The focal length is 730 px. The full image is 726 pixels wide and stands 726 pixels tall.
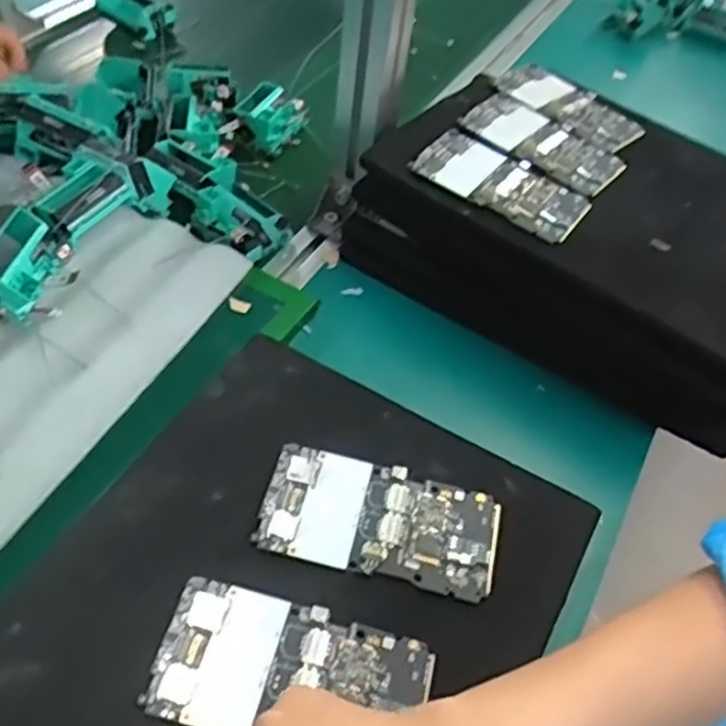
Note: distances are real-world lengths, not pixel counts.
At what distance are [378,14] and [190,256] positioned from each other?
223 millimetres

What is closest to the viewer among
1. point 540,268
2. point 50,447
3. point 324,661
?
point 324,661

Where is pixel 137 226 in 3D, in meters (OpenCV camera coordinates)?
(-0.178, -0.108, 0.581)

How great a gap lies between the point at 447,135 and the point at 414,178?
57 millimetres

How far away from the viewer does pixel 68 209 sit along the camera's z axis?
523mm

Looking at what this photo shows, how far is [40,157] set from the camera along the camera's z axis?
607 millimetres

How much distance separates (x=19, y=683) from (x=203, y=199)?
1.255 feet

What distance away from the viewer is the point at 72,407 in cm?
47.3

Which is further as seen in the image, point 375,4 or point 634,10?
point 634,10

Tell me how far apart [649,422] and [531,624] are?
0.217m

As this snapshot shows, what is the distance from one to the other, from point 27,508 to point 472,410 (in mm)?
316

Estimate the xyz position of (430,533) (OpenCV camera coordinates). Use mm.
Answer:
(37, 95, 402)

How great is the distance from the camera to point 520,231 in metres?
0.518

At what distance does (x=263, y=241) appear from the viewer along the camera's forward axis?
59.6cm

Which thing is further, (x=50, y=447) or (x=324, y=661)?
(x=50, y=447)

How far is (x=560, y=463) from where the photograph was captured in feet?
1.789

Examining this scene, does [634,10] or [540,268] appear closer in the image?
[540,268]

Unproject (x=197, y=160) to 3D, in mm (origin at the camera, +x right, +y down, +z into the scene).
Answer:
(-141, -173, 627)

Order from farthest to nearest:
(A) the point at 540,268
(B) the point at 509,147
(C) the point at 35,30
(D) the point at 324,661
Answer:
(C) the point at 35,30
(B) the point at 509,147
(A) the point at 540,268
(D) the point at 324,661

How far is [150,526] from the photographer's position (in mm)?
392

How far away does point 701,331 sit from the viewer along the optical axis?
0.467 m

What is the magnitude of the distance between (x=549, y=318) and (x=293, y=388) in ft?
0.642

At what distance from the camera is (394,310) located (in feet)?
1.947
